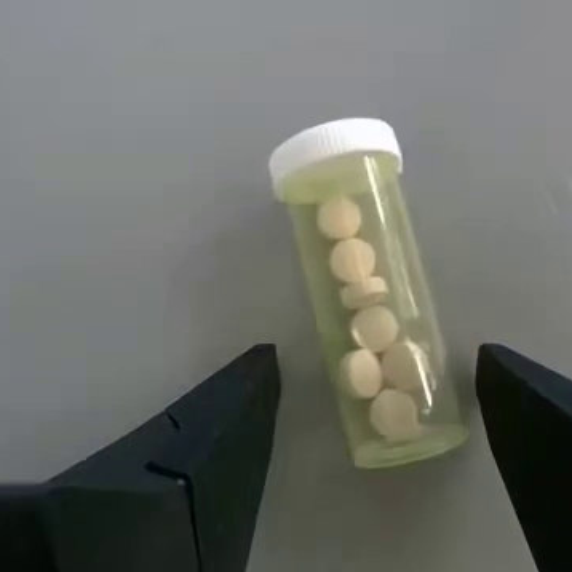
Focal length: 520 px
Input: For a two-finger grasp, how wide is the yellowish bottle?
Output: 2.3 cm.
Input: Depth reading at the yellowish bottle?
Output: 9.9 cm.
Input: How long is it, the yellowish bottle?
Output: 6.5 cm.
